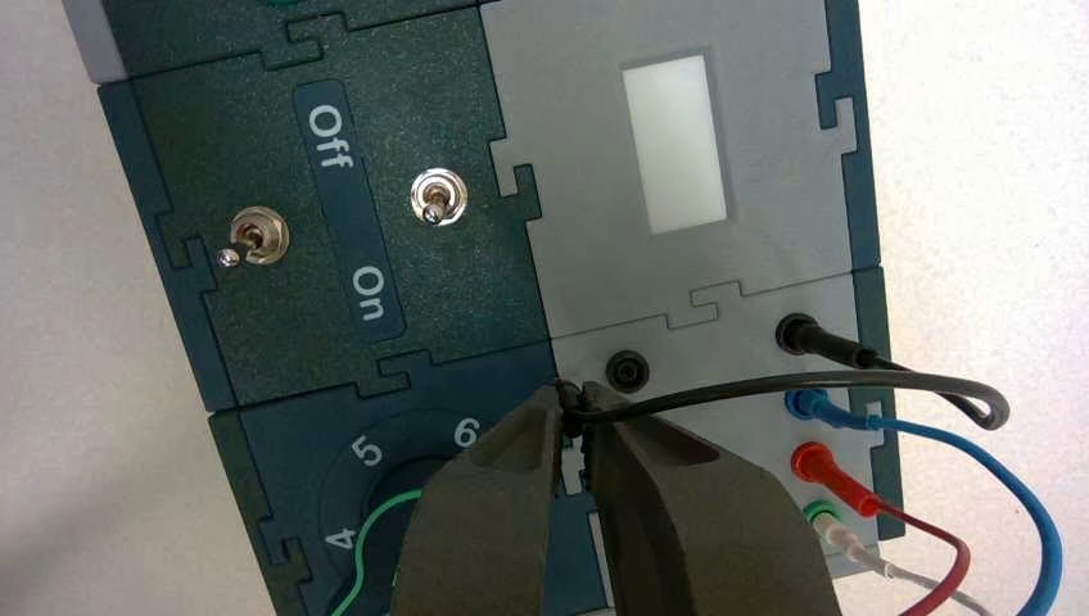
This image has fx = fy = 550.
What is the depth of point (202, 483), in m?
0.177
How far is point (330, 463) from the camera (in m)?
0.172
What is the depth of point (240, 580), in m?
0.185
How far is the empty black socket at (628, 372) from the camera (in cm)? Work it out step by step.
Real size ≈ 1.4 cm
Endpoints: (605, 372), (649, 372)
Size in the image = 649 − 605 = 44 px
Depth = focal length × real size ÷ size in the image = 550 × 1.4 ÷ 44 = 17.5 cm
